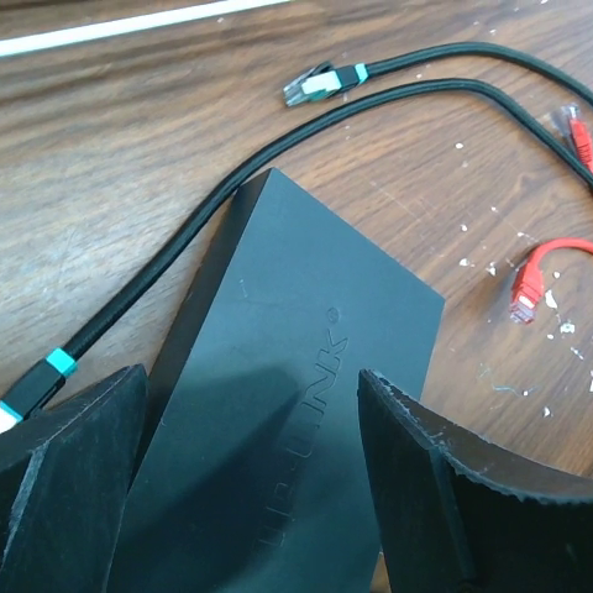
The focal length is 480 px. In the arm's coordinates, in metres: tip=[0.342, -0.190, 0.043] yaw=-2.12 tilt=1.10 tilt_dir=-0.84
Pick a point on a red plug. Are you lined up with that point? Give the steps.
Red plug: pixel (530, 287)
Where the gripper would land if lowered straight down: (243, 380)
Offset right in the image ≈ 0.175 m
Offset up in the image ≈ 0.051 m
Image right, in the arm's axes = (cos(yaw), sin(yaw)) = (cos(-2.12), sin(-2.12)) = (-0.522, -0.853)
Image up, in the arm's axes = (-sin(yaw), cos(yaw)) = (0.853, -0.522)
Move = offset right × image right + offset up × image up = 0.175 × (-0.522, -0.853) + 0.051 × (0.853, -0.522) = (-0.048, -0.176) m
Target = tip + move = (0.342, -0.190) + (-0.048, -0.176) = (0.294, -0.366) m
Distance to move = √((-0.048)² + (-0.176)²) = 0.182 m
Lined up (within 0.02 m)? 0.182 ≥ 0.02, so no
